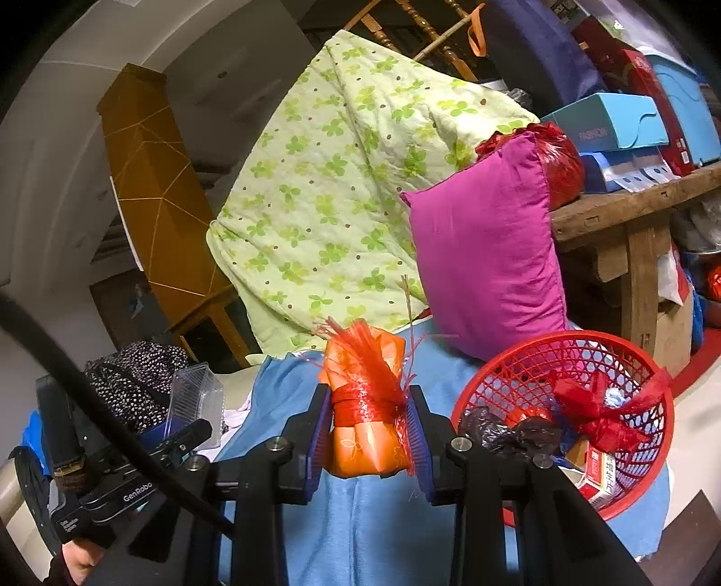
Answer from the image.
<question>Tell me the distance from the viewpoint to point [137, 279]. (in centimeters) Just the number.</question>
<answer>342.1</answer>
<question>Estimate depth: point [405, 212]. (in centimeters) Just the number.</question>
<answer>87.1</answer>
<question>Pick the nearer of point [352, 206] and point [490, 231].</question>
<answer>point [490, 231]</answer>
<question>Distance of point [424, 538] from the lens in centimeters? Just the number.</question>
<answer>25.7</answer>
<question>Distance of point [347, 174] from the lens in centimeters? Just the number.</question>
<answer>105.0</answer>
